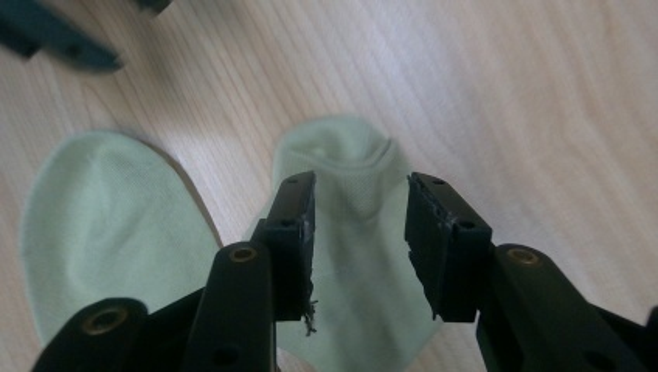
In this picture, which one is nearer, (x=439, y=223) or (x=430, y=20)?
(x=439, y=223)

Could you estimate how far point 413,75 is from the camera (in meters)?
0.149

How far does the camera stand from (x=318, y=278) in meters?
0.143

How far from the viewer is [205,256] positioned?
5.52 inches

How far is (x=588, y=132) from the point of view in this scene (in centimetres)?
15.0

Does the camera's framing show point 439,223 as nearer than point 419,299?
Yes

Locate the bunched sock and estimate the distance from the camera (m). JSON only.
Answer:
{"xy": [349, 233], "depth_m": 0.144}

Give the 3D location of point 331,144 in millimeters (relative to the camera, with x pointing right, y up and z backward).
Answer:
(1, 18, -147)

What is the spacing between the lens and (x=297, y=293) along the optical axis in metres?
0.077

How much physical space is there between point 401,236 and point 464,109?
0.206 ft

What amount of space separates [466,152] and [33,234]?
0.187 m

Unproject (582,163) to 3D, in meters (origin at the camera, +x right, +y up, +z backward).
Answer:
(0.113, 0.010, -0.149)

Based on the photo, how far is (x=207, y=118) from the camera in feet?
0.478

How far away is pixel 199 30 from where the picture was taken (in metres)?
0.148

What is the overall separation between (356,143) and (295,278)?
3.27 inches

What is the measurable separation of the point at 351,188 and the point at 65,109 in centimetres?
12.8

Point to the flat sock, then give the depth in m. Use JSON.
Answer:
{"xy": [100, 225], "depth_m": 0.136}

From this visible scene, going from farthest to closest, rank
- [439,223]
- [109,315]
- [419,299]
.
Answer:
[419,299], [439,223], [109,315]

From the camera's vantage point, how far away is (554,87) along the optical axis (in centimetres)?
15.1
